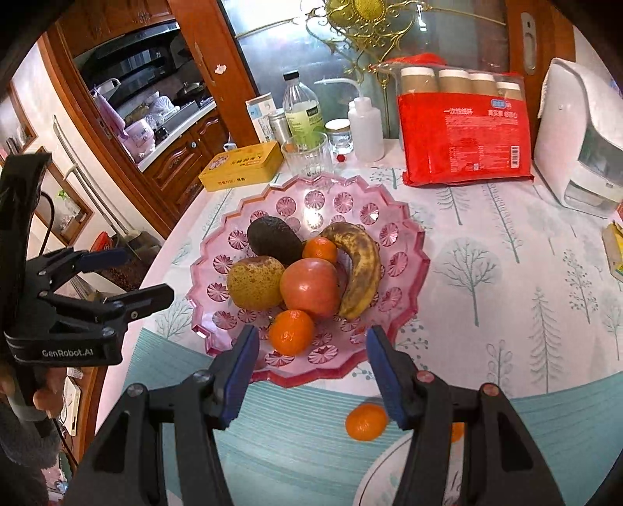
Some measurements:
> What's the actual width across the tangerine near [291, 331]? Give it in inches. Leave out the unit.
1.6
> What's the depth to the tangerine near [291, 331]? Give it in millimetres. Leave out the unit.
208
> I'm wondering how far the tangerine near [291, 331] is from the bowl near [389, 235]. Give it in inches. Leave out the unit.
6.2
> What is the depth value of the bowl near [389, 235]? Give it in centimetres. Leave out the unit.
26.7
